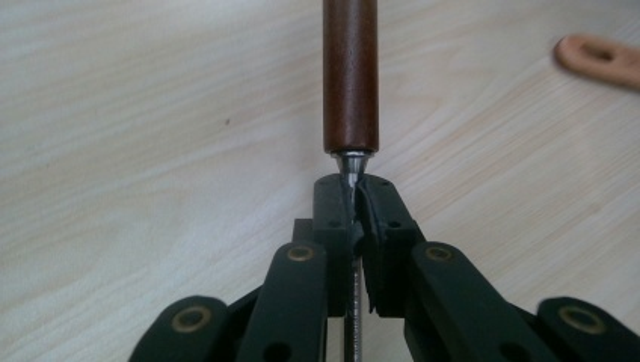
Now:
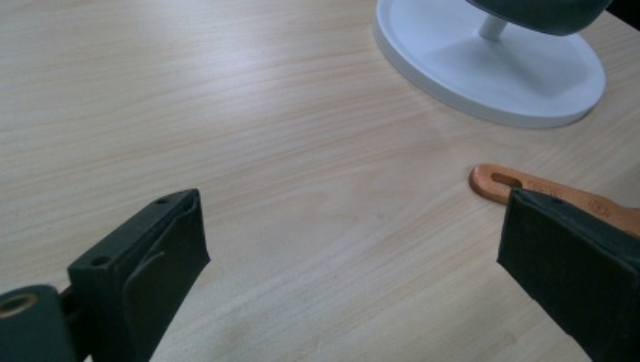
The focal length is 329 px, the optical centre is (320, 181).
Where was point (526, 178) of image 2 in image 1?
[620, 46]
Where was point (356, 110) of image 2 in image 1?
out of view
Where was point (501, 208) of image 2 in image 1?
[587, 83]
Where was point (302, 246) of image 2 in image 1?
[389, 130]
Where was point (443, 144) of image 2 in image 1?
[524, 13]
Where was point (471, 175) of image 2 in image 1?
[557, 48]
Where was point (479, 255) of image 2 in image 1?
[564, 132]
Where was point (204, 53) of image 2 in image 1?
out of view
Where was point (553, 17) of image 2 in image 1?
out of view
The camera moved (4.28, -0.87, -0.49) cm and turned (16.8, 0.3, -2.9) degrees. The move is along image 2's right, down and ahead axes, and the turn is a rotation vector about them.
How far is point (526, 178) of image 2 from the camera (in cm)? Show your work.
Match in image 1: (620, 46)
Lens distortion: small
Corrected for the turn = (620, 46) rotated by (-16.8, -0.3, 2.9) degrees = (601, 163)
Disparity in x = 601 - 526 = 75 px
Pixels from centre = 601 - 320 = 281 px
Depth = (focal length * move right - pixels from centre * move ahead) / disparity = (329 * 4.28 - 281 * (-0.49)) / 75 = (1408.12 - (-137.69)) / 75 = 1545.81 / 75 = 20.6 cm
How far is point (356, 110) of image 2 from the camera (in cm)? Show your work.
Match in image 1: out of view, so can't triangulate
Estimated depth: about 23.1 cm
